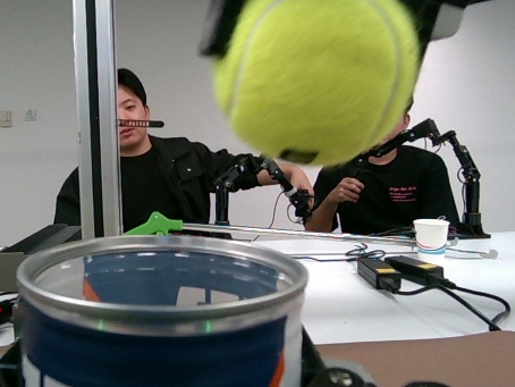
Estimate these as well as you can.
Can you confirm the jaws are lined up with the tennis ball to within 5 centimeters? True or false?
False
Please find the distance between the can and the gripper's fingertips.
About 8.2 centimeters
how far do I still have to push forward to be even with the tennis ball
About 6.0 centimeters
